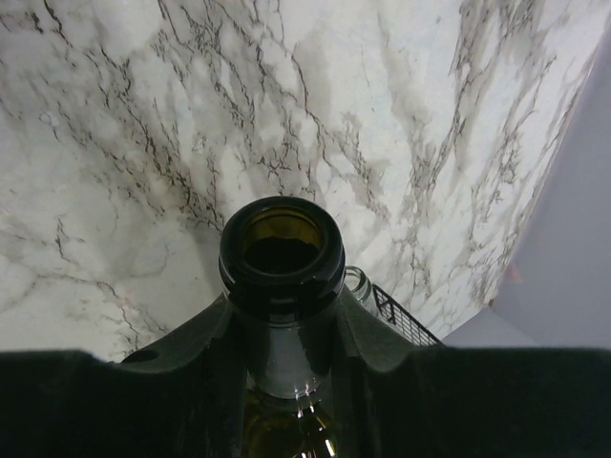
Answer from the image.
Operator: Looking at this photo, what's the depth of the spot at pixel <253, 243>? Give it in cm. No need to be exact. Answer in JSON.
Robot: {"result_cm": 9}
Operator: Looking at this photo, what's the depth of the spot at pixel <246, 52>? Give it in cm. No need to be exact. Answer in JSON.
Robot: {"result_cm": 19}
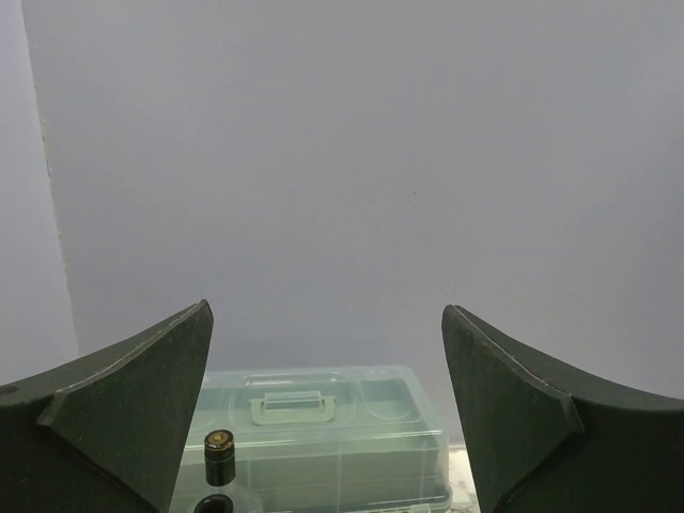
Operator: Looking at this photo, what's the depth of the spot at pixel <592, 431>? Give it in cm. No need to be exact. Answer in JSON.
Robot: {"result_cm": 6}
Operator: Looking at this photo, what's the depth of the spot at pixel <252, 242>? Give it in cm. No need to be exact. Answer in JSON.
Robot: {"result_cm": 69}
